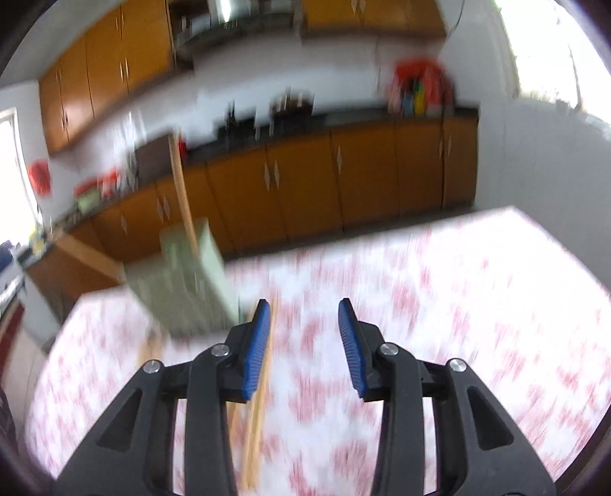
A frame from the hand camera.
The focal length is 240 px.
Operator: For the point at (414, 121) and the pale green utensil holder at pixel (183, 290), which is farther from the camera?
Robot: the point at (414, 121)
Operator: Compute the depth of the point at (418, 220) in camera coordinates. Use feet.
Robot: roughly 5.1 ft
Operator: Find the depth of the tabletop at pixel (439, 305). Use feet.
Robot: roughly 0.9 ft
